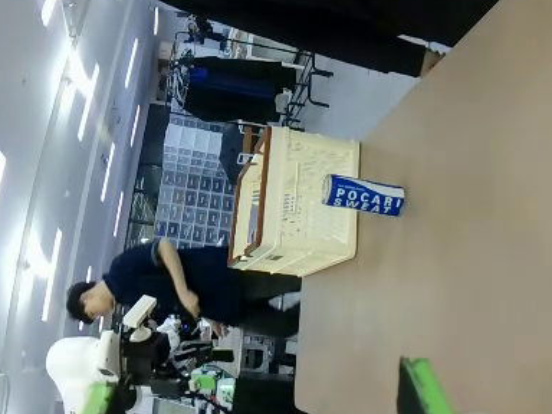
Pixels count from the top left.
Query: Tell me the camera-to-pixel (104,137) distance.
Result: 5073mm
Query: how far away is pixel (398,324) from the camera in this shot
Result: 799mm
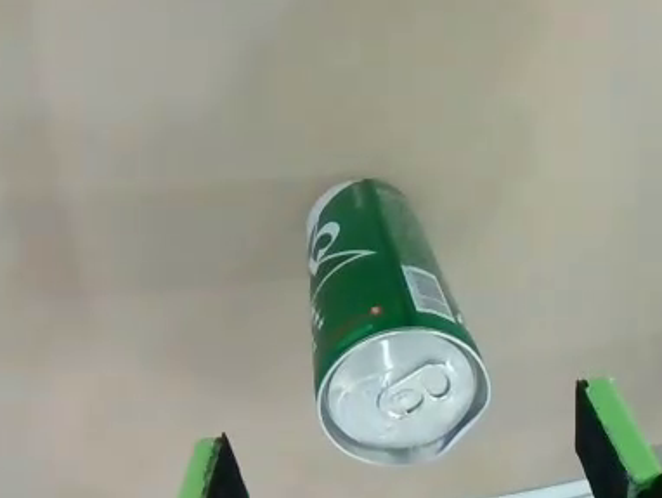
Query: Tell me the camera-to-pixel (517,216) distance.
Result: 304mm
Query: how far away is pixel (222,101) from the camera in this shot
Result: 271mm
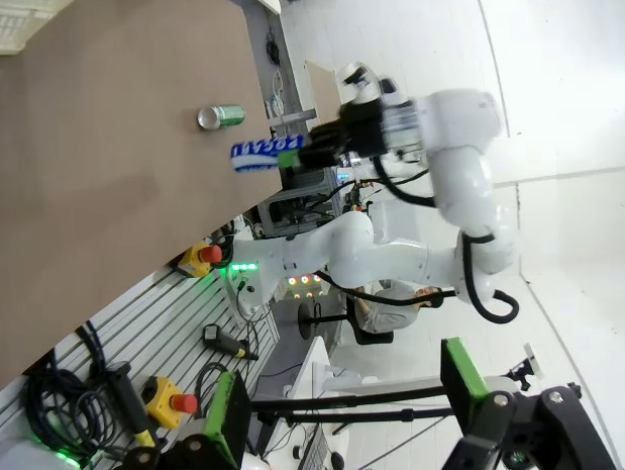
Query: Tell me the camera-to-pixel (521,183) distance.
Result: 3923mm
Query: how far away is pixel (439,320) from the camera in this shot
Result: 3813mm
